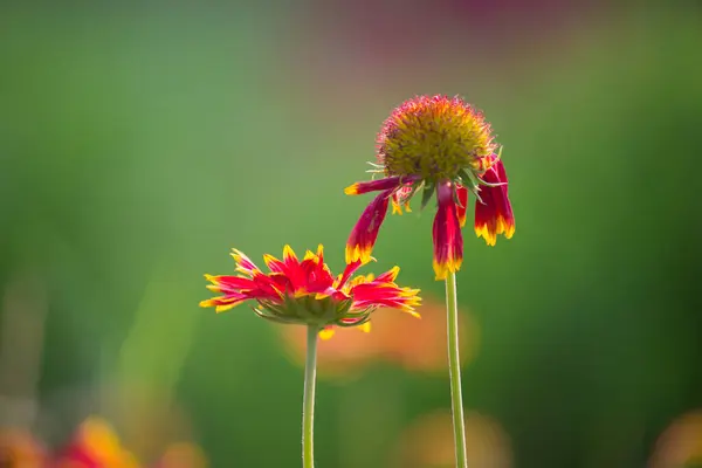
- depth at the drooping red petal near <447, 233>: 31.2 centimetres
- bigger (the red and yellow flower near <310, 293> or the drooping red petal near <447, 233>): the red and yellow flower
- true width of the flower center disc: 3.0 centimetres
